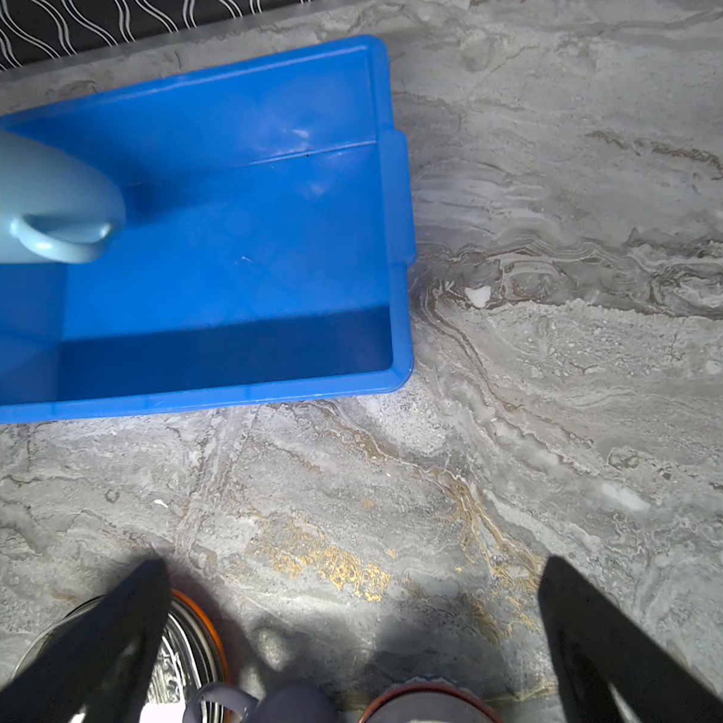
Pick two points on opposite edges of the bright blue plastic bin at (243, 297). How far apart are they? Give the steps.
True span: about 24.5 cm
Opposite edges: (153, 82), (183, 409)
Span in the image = sqrt((183 - 153)^2 + (409 - 82)^2) = 328 px
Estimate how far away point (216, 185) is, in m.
0.404
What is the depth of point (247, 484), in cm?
35.4
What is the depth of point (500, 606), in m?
0.302
